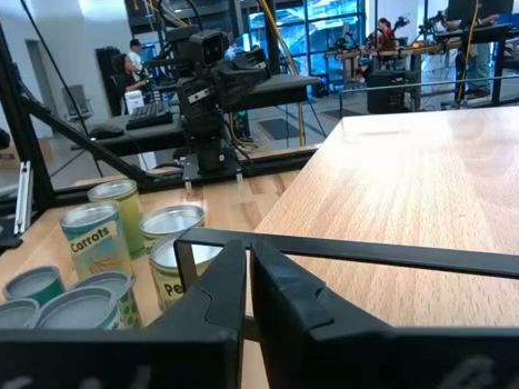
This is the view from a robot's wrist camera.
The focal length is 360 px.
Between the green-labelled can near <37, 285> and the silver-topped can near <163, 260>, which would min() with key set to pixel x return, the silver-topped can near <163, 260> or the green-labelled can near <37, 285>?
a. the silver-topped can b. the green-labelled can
b
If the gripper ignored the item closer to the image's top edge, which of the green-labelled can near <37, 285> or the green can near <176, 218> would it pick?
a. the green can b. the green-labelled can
b
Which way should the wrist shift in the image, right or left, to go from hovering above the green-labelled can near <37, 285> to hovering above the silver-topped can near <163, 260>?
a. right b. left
a
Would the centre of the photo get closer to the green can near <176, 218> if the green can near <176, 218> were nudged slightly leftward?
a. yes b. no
b
